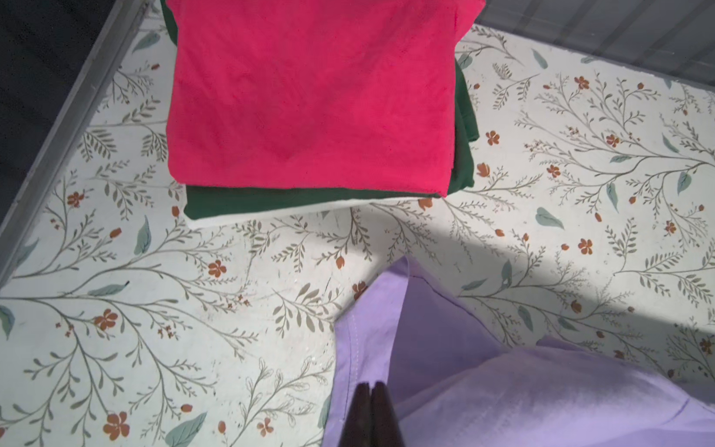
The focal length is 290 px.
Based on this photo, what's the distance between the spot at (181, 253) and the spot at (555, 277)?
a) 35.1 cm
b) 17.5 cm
a
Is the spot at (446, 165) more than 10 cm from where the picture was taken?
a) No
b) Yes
b
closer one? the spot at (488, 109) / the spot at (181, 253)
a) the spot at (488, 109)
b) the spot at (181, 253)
b
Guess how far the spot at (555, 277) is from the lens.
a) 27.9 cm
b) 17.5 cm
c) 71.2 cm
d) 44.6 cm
a
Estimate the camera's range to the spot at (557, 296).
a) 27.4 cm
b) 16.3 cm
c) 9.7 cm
a
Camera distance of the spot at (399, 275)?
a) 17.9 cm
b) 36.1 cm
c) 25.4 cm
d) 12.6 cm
c
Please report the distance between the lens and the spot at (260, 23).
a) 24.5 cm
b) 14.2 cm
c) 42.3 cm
a
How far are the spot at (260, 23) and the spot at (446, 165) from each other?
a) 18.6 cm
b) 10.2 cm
a
